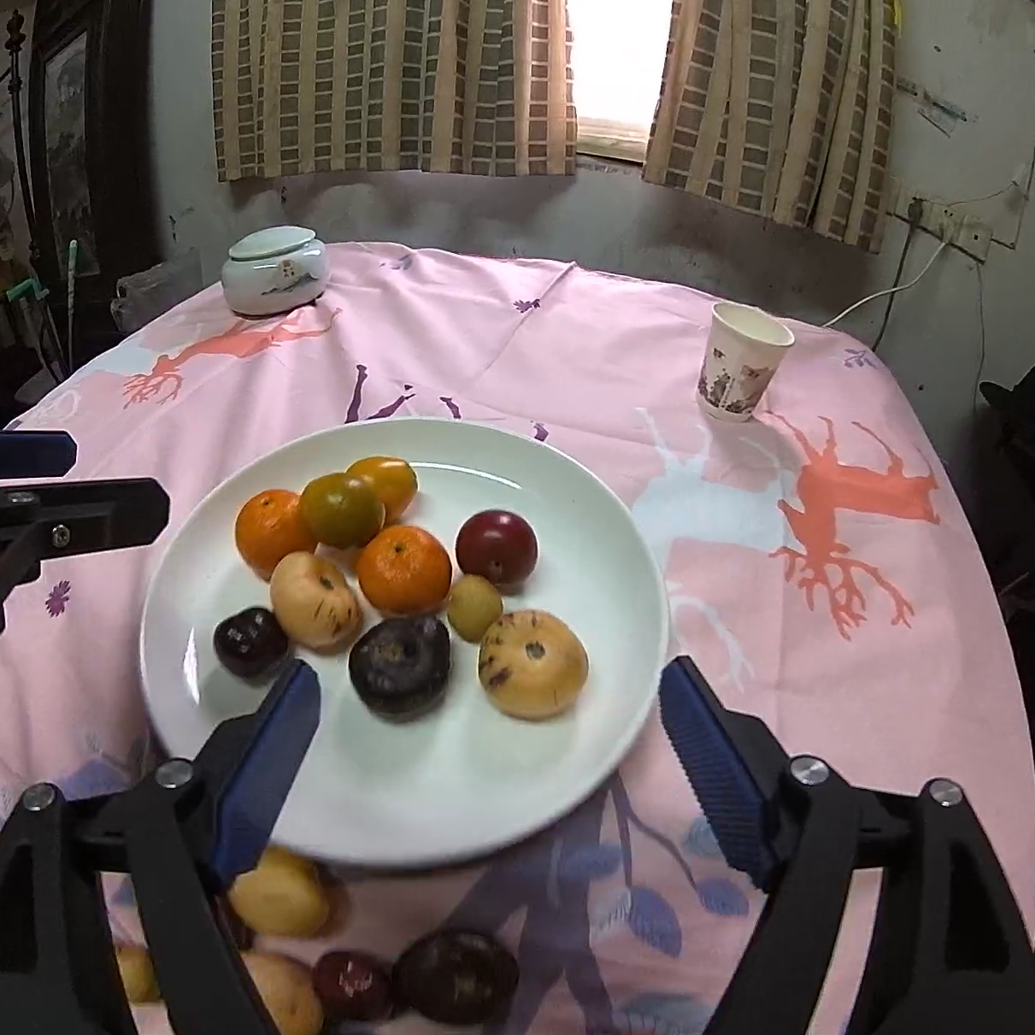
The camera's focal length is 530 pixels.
Measure the straight-line distance from the shiny red fruit at (497,545) to the white plate at (464,781). I need it in centimeters. 10.9 cm
What's the minimum gripper opening that fits around the shiny red fruit? I need it in centimeters. 4.0 cm
